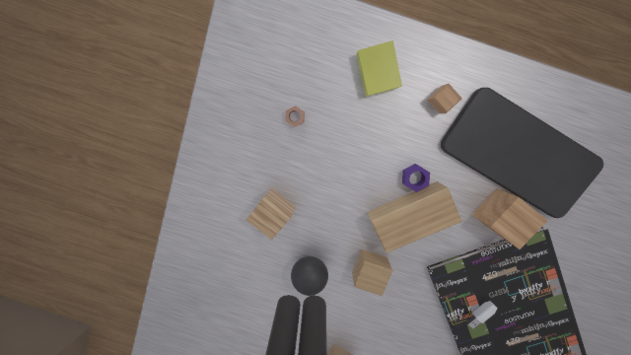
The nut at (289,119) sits 31.1 cm from the camera.
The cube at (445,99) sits 28.9 cm from the camera.
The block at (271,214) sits 30.6 cm from the camera.
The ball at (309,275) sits 31.1 cm from the camera.
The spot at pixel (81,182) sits 126.2 cm from the camera.
